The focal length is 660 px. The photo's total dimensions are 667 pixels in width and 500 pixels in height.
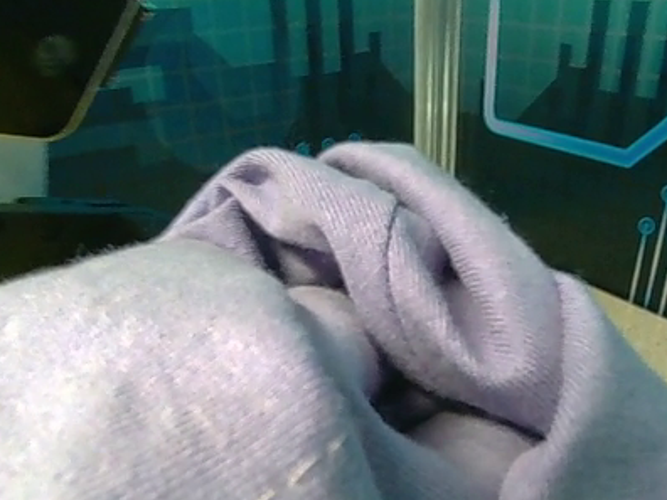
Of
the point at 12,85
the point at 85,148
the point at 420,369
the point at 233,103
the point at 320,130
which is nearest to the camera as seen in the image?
the point at 420,369

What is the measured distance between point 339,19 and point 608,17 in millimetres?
300

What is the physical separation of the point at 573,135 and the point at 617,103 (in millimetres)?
65

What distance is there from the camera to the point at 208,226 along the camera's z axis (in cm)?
9.4

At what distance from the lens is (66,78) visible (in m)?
0.15

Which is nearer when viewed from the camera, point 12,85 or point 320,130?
point 12,85

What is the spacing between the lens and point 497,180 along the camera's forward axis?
83.4 centimetres

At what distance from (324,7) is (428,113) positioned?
0.634ft

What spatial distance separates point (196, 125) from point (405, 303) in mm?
696

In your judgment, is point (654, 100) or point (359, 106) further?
point (359, 106)

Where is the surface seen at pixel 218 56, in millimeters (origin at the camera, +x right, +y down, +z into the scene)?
(-121, -204, 730)

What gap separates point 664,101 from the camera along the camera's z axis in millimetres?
617

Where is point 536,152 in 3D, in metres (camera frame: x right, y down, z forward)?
(0.237, -0.113, 0.768)

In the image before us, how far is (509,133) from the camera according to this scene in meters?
0.80

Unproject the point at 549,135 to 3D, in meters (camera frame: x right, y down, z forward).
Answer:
(0.246, -0.129, 0.746)

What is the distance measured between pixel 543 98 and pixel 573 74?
49 mm

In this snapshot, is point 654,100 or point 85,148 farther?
point 85,148

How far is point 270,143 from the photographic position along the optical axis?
0.79 meters

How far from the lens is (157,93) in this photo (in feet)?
2.33

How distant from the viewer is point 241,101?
760 mm

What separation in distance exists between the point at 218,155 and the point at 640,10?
1.503 feet

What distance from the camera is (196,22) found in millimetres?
709

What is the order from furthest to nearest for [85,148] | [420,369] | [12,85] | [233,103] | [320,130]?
[320,130], [233,103], [85,148], [12,85], [420,369]
